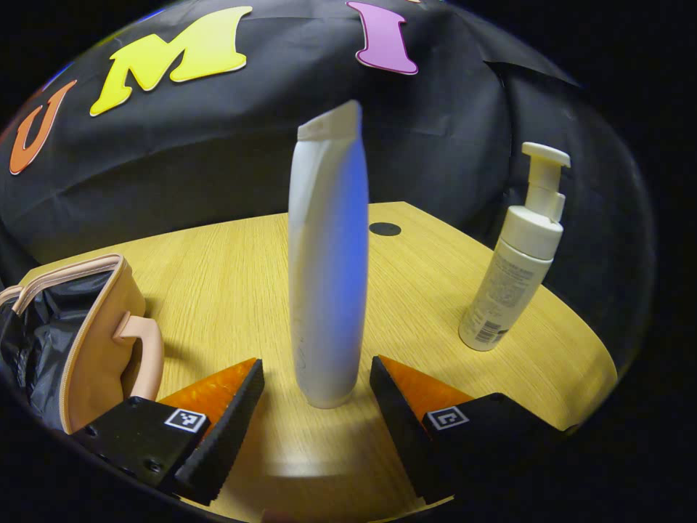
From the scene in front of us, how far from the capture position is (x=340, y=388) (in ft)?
0.344

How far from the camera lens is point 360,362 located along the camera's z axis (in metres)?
0.151

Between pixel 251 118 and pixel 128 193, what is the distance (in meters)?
0.283

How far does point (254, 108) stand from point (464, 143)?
0.474 meters

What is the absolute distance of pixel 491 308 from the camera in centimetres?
13.5

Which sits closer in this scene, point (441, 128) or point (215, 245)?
point (215, 245)

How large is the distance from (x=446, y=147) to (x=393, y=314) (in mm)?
477

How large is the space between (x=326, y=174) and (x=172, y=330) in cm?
20.2

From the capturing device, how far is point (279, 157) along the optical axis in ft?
1.211

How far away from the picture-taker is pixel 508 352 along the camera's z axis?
15.1 cm

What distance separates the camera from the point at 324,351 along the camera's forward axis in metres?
0.091

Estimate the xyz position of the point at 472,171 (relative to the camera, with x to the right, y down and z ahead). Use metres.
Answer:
(0.333, -0.267, 0.509)

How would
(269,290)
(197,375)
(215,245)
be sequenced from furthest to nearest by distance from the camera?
(215,245) → (269,290) → (197,375)

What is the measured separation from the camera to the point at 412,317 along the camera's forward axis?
0.637ft

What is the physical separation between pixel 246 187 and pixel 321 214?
1.247 feet

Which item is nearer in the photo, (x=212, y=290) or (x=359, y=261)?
(x=359, y=261)

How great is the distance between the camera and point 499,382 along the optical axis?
4.96 inches

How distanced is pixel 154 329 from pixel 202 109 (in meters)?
0.396

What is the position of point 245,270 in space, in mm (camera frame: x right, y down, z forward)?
(-120, 12, 254)

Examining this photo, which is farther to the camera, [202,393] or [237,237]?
[237,237]

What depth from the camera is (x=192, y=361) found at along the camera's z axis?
13.4cm

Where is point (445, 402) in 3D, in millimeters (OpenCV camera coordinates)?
(46, 70, 80)

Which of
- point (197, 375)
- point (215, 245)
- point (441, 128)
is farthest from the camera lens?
point (441, 128)
